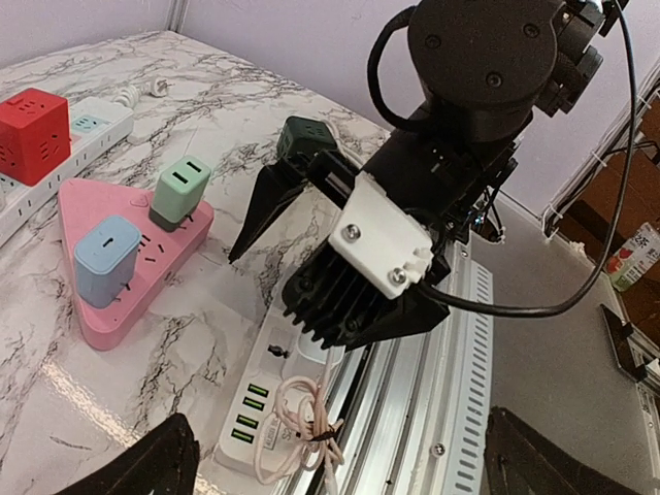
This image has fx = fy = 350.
Q: For the TCP to reach the white power strip at (101,123), what translation is needed in the TCP frame? Measure in cm. Round it.
A: Left by 26 cm, then up by 9 cm, then forward by 27 cm.
Q: For the TCP to reach the pink socket block, what translation is needed in the TCP frame? Measure in cm. Round it.
A: Left by 19 cm, then up by 3 cm, then forward by 15 cm.
